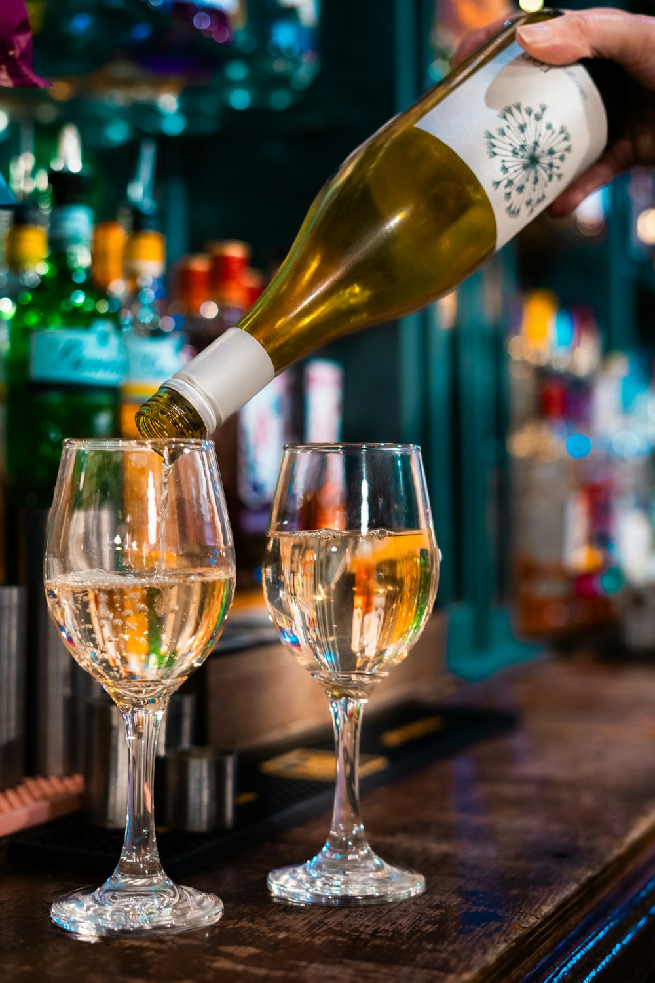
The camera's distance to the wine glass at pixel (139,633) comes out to 74.3 centimeters.
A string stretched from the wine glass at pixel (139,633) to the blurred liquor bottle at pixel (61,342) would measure 33.0 centimeters.
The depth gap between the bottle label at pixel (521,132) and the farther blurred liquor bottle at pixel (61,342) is 17.5 centimeters.
